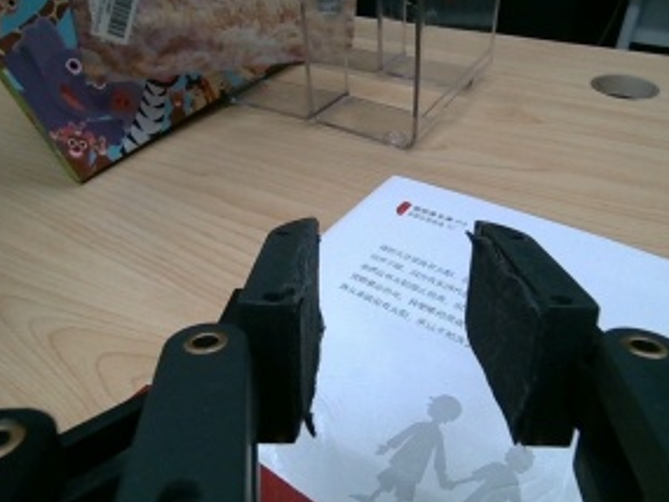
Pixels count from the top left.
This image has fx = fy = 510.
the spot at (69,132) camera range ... 30.9 centimetres
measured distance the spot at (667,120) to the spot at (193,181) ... 32.1 centimetres
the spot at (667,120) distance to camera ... 34.1 centimetres
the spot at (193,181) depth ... 31.3 centimetres
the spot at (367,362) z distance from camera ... 15.5 centimetres
